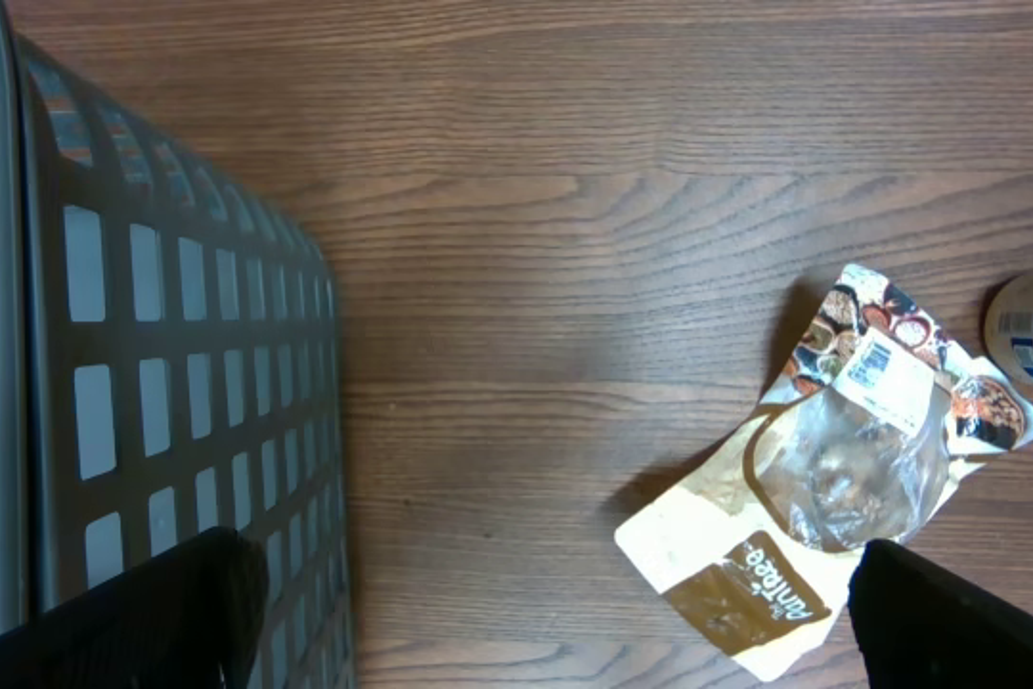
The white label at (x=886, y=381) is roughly 4.9 centimeters across.
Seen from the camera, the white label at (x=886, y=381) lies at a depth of 31.9 centimeters.
